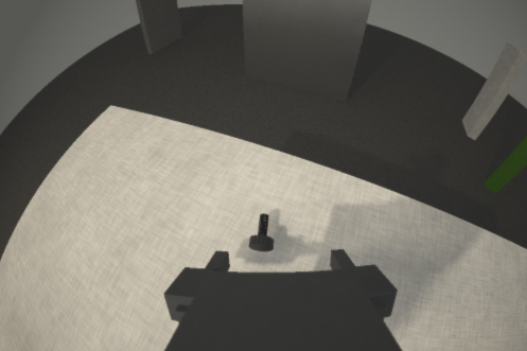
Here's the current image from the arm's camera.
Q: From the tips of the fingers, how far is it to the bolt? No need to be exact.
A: 19 millimeters
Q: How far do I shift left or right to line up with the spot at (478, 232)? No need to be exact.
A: Right: 234 millimeters
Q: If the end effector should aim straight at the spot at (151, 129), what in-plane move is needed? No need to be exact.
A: Left: 169 millimeters and up: 115 millimeters
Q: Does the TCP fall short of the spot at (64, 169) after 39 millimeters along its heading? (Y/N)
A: Y
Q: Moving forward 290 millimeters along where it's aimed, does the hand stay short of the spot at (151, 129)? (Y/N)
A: N
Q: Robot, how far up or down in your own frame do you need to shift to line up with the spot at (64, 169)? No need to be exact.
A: Up: 72 millimeters
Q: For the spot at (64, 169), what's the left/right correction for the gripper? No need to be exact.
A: Left: 313 millimeters
